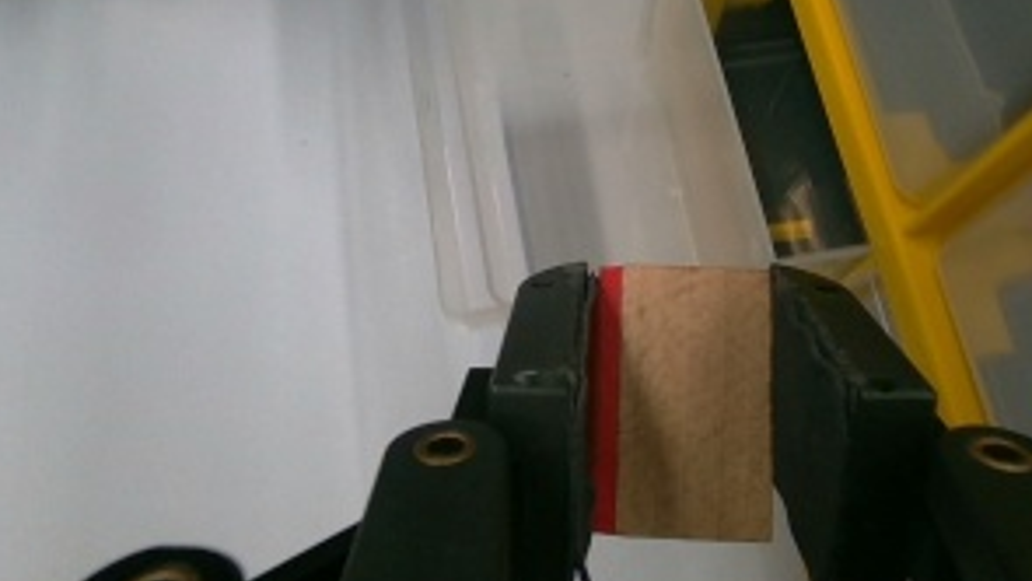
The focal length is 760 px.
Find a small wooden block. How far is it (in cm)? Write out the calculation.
Pixel: (680, 320)
Endpoints: (682, 271), (682, 537)
Apparent size = 537 - 271 = 266 px
True size ≈ 2.8 cm
Distance = focal length * true size / apparent size = 760 * 2.8 / 266 = 8.0 cm
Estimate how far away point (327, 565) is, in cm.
6.4
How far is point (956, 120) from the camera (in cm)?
15.1
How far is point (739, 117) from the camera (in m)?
0.291
